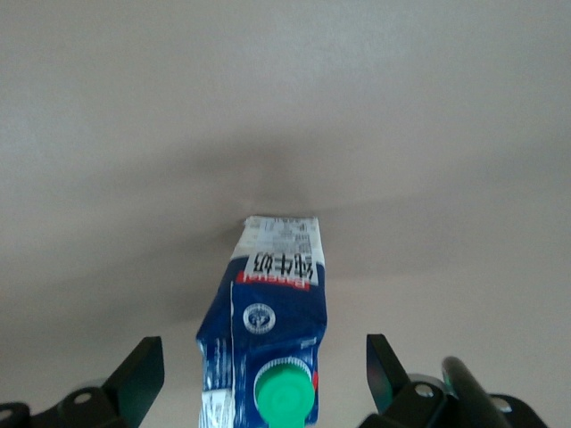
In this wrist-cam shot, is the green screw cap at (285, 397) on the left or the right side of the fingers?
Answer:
right
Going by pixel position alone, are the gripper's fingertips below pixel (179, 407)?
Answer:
no
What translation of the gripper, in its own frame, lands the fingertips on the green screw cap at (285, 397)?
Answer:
0.010 m right, 0.035 m down, 0.009 m forward
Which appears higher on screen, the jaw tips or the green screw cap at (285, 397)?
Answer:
the jaw tips
